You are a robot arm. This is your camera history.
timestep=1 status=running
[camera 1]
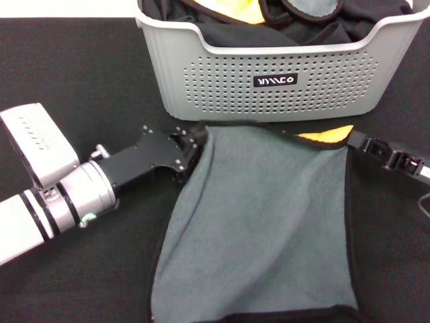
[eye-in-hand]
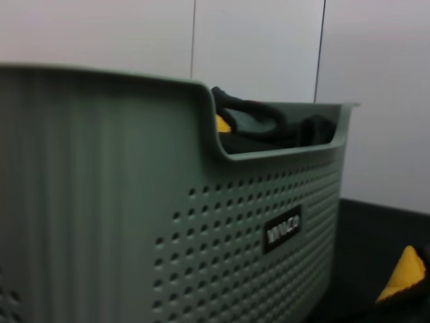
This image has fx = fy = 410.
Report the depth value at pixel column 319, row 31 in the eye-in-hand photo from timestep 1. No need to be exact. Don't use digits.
Eighty-seven centimetres.

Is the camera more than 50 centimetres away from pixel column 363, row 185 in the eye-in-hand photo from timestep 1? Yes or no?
Yes.

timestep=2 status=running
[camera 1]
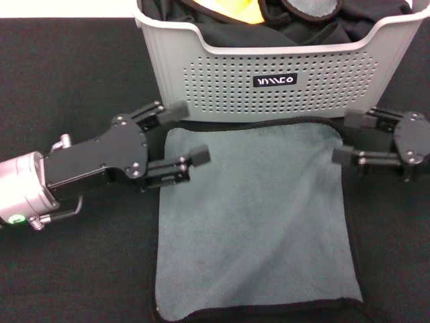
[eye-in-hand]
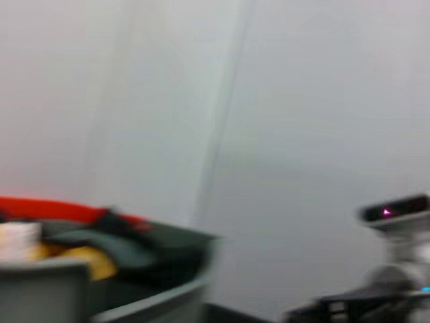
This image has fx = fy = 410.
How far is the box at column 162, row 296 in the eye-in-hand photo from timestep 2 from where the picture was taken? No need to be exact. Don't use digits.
Thirty-three centimetres.

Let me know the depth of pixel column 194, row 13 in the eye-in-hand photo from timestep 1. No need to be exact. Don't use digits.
Fifty-eight centimetres.

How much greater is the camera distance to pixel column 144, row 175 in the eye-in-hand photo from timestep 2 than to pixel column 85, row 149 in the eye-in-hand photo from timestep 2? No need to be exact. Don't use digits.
Sixteen centimetres.

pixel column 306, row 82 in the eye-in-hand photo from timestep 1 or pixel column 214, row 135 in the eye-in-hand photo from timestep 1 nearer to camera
Pixel column 214, row 135 in the eye-in-hand photo from timestep 1.

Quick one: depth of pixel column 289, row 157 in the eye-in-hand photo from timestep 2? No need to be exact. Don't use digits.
Ninety-one centimetres.

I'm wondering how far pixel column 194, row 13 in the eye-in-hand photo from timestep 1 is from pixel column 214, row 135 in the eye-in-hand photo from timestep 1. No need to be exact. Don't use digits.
Forty-one centimetres.

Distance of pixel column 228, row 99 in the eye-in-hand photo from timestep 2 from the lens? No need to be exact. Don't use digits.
Ninety-eight centimetres.

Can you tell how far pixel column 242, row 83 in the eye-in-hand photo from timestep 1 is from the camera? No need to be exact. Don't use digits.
Sixty-nine centimetres.

